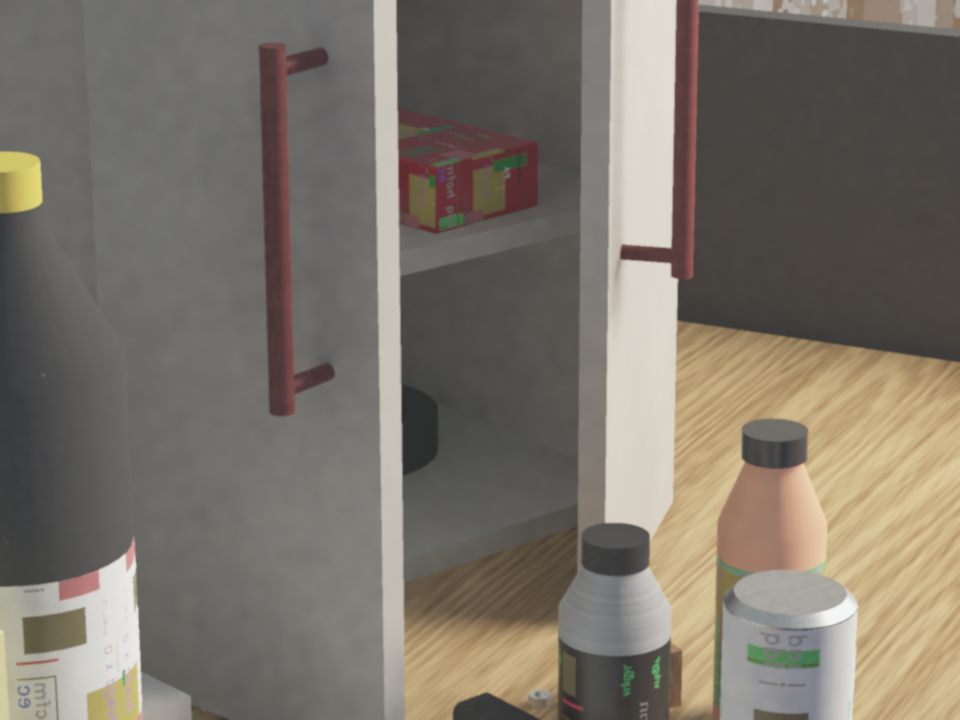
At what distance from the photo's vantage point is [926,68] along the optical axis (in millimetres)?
1770

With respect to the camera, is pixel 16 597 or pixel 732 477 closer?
pixel 16 597

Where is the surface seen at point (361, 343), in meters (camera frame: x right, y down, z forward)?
(-0.050, -0.007, 1.214)

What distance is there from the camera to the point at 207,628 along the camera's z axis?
1321mm

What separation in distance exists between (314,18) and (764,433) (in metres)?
0.277

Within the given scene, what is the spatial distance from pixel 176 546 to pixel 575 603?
0.197 metres

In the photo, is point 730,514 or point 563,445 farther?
point 563,445

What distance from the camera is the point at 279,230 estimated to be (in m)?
1.180

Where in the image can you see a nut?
(539, 698)

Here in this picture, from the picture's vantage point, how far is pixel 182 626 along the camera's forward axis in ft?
4.369

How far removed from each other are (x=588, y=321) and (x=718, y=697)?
0.645ft

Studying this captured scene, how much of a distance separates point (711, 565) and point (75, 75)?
44.0 cm

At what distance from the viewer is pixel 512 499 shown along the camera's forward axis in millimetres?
1562

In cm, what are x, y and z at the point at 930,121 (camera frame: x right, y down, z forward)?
(28.0, -14.8, 177.9)

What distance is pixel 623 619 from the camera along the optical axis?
123.6cm

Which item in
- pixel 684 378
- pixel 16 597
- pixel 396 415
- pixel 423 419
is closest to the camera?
pixel 16 597

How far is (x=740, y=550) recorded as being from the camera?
1276mm

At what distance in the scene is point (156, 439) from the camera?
1.309m
